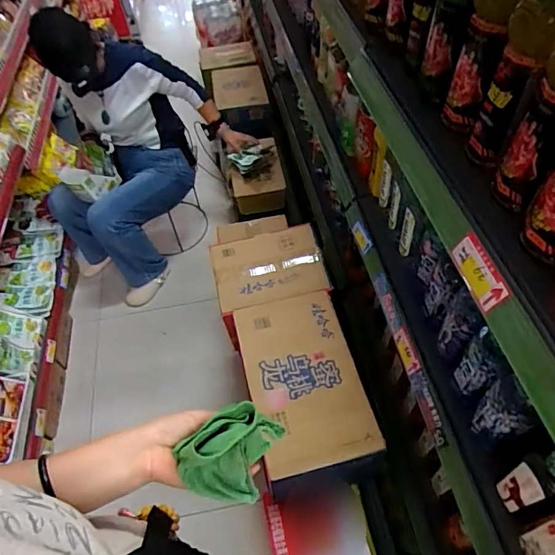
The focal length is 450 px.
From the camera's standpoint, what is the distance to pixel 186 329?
5.747ft

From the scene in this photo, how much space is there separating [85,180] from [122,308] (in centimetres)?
54.1

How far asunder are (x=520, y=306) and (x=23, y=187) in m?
2.051

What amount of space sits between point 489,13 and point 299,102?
1225 mm

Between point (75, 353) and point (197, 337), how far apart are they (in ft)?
1.564

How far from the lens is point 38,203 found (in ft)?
6.176

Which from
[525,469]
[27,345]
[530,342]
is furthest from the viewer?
[27,345]

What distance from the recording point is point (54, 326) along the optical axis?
65.83 inches

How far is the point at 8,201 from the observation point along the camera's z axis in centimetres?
187.9

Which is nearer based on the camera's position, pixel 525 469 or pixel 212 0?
pixel 525 469

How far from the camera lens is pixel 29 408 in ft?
4.590

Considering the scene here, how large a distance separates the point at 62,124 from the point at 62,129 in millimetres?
22

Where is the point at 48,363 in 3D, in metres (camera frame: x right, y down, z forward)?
(-0.790, 0.298, 1.541)

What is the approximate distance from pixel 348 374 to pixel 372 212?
0.362m

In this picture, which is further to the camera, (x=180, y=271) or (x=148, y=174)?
(x=180, y=271)

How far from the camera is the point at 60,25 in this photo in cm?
126.1

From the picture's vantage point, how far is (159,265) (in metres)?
1.771

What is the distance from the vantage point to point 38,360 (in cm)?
149.5

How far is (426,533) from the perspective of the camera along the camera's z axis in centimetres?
105.5

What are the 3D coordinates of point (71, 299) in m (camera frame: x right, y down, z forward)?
(-0.841, 0.092, 1.821)

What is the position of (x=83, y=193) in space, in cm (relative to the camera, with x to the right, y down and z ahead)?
(-66.6, -28.9, 152.8)

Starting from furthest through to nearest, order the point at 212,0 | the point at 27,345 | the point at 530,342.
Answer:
1. the point at 212,0
2. the point at 27,345
3. the point at 530,342

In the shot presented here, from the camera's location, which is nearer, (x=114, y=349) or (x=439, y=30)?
(x=439, y=30)
